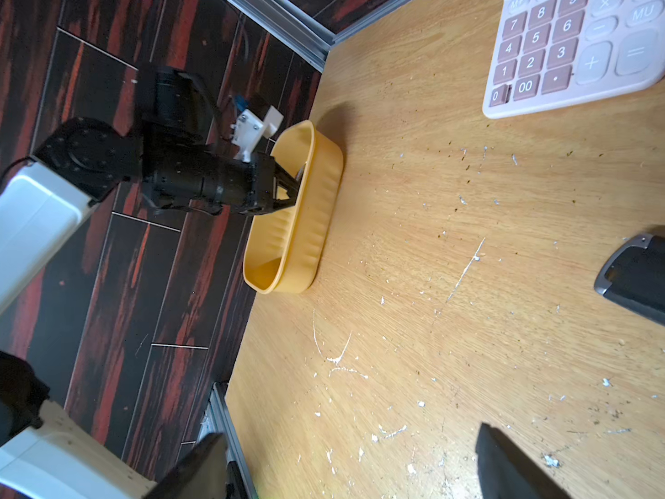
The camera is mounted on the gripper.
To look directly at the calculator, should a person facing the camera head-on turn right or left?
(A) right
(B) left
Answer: B
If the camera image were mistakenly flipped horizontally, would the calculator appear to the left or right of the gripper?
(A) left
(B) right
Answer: A
